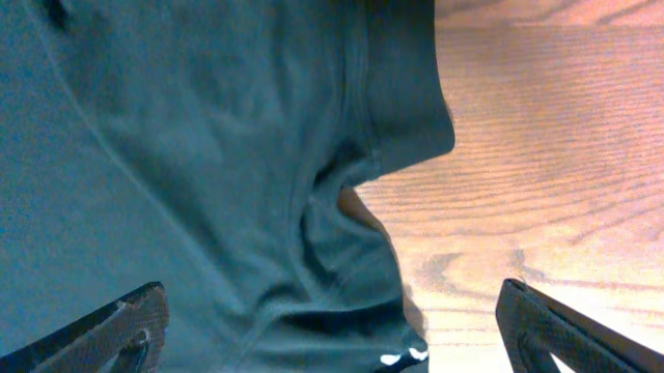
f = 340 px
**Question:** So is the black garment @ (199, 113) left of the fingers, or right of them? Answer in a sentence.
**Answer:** For alignment with the black garment @ (199, 113), the direction of travel is left.

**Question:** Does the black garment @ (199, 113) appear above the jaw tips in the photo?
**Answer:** Yes.

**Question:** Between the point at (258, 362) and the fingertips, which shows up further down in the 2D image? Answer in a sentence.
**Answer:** In the 2D image, the point at (258, 362) appears further down.

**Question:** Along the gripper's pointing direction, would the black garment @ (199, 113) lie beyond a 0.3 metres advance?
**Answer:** No

